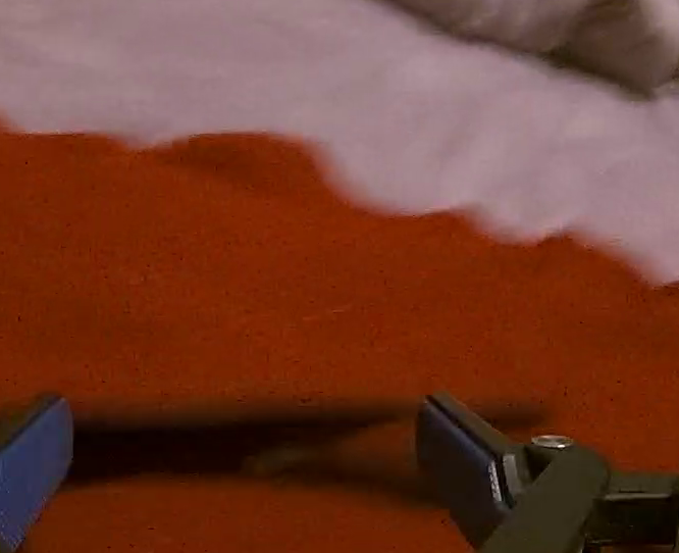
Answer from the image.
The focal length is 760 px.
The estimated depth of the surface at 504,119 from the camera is 61.0 centimetres.
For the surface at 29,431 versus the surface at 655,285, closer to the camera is the surface at 29,431.
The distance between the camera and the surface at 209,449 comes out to 21.5 centimetres.
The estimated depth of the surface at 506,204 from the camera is 48.0 centimetres.
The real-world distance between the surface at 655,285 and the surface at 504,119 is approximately 23.9 centimetres.
